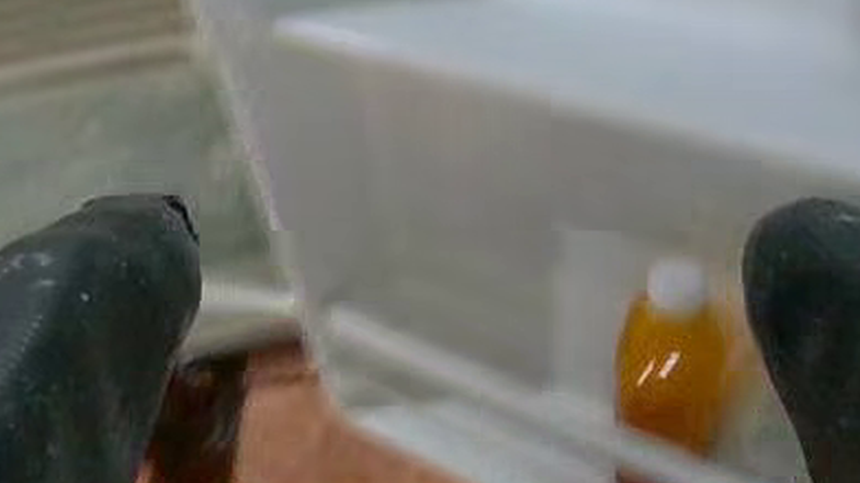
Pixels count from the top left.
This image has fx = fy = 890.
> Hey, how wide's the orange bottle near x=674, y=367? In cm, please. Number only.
5.8
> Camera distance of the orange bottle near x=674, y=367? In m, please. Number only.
0.457
